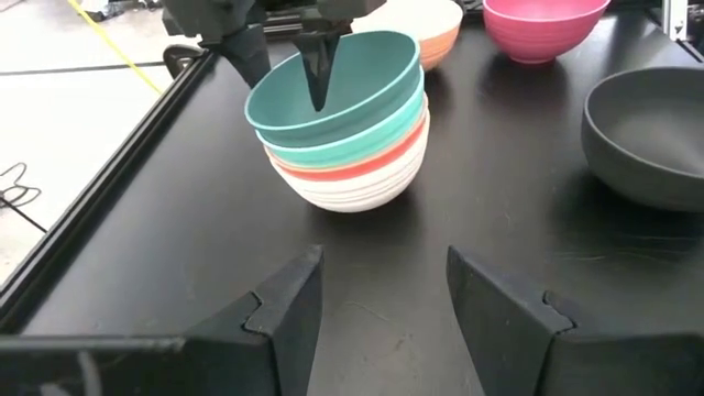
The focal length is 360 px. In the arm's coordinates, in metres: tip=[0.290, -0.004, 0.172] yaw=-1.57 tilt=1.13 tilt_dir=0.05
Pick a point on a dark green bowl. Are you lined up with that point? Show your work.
Dark green bowl: pixel (352, 81)
Spot straight below the gripper: below the image
Gap right in the image ≈ -0.022 m
Gap up in the image ≈ 0.269 m
Image right, in the arm's axes = (cos(yaw), sin(yaw)) = (cos(-1.57), sin(-1.57)) = (0.001, -1.000)
Image up, in the arm's axes = (-sin(yaw), cos(yaw)) = (1.000, 0.001)
Move = gap right × image right + gap up × image up = -0.022 × (0.001, -1.000) + 0.269 × (1.000, 0.001) = (0.269, 0.022) m
Target = tip + move = (0.290, -0.004) + (0.269, 0.022) = (0.559, 0.018) m
Length of the move = √(0.269² + 0.022²) = 0.270 m
Lined up (within 0.02 m)? 0.270 ≥ 0.02, so no
